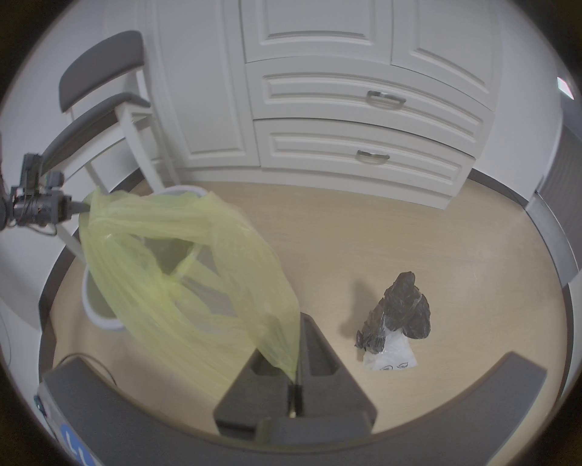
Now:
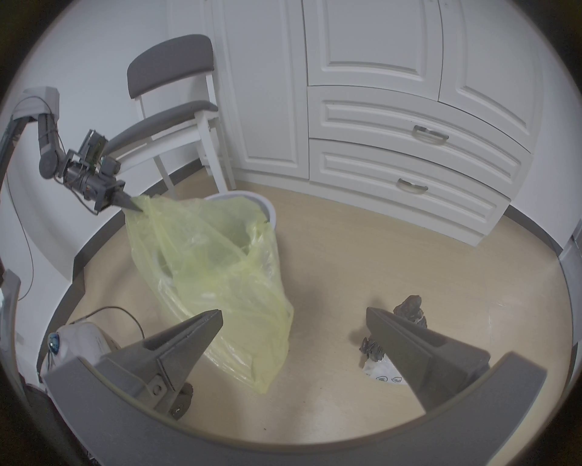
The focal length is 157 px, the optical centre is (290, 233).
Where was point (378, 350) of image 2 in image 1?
[377, 342]
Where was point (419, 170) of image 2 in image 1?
[378, 138]
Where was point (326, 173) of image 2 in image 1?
[277, 156]
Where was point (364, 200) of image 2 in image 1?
[323, 179]
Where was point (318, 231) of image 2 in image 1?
[279, 220]
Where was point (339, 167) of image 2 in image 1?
[291, 147]
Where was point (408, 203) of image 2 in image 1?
[370, 175]
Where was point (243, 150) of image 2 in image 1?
[184, 147]
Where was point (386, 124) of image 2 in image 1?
[337, 92]
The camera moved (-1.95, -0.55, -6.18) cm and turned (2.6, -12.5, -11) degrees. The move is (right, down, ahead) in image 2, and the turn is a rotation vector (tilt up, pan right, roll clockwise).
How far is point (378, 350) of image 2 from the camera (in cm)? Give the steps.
Same point in image 1: (377, 342)
Lens distortion: too large to triangulate
Depth ≈ 22.3 cm
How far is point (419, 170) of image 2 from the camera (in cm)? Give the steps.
Same point in image 1: (378, 138)
Lens distortion: too large to triangulate
Depth ≈ 40.2 cm
